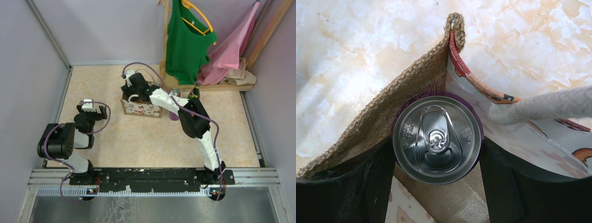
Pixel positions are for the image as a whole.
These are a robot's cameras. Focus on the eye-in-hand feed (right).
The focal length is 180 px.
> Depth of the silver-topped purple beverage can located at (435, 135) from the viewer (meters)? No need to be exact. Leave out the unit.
0.12
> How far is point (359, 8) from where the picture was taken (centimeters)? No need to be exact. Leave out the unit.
23
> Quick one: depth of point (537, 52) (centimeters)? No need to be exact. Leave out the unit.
23
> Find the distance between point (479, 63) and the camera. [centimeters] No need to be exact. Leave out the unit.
23
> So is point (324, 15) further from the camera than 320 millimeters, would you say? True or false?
false
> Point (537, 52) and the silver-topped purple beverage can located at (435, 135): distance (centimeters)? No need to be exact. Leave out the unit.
19
